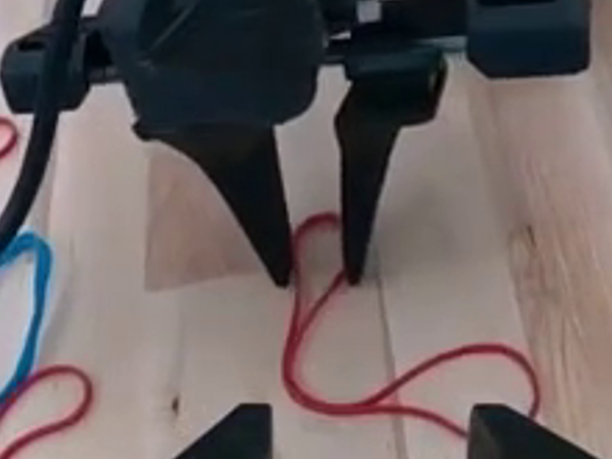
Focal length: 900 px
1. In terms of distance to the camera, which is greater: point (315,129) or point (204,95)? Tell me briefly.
I think point (315,129).
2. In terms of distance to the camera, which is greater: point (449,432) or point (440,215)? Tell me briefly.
I think point (440,215).
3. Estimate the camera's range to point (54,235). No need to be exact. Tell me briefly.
That's 37 centimeters.
